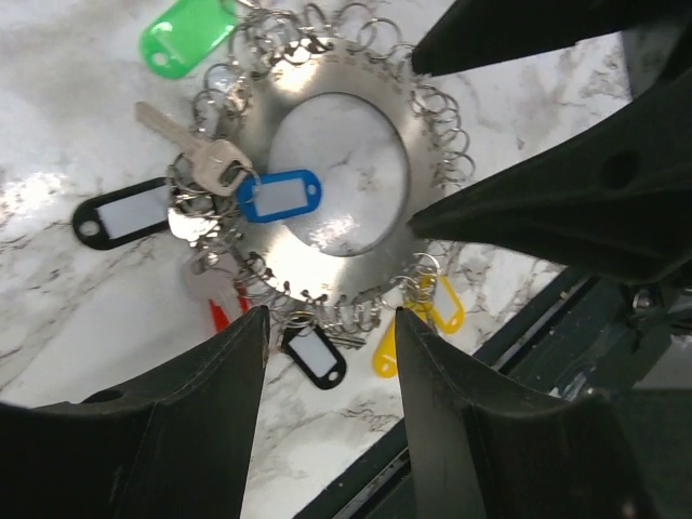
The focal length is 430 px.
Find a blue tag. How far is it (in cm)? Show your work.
Position in the image: (284, 195)
Opposite edges: (276, 174), (282, 219)
Size in the image = sqrt((282 - 276)^2 + (219 - 174)^2) = 45 px
Actual size ≈ 2.2 cm
Depth = focal length * actual size / size in the image = 430 * 2.2 / 45 = 21.0 cm
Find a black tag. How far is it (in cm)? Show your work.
Position in the image: (308, 346)
Opposite edges: (301, 367), (330, 340)
Size in the image = sqrt((330 - 301)^2 + (367 - 340)^2) = 40 px
Actual size ≈ 2.2 cm
Depth = focal length * actual size / size in the image = 430 * 2.2 / 40 = 23.7 cm
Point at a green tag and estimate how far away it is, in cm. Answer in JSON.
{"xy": [190, 29], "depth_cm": 18.6}
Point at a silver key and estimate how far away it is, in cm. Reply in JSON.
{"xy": [212, 157], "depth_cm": 19.0}
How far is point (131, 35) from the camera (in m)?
0.176
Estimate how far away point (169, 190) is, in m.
0.188
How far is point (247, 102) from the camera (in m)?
0.202
